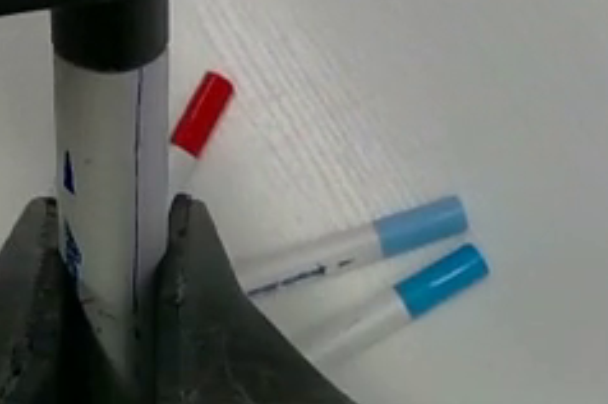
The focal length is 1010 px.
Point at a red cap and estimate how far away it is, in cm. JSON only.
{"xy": [210, 98], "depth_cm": 36.1}
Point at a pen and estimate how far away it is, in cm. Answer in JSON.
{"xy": [392, 236], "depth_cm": 33.7}
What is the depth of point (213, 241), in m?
0.121
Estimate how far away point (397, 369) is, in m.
0.332
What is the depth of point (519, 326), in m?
0.327
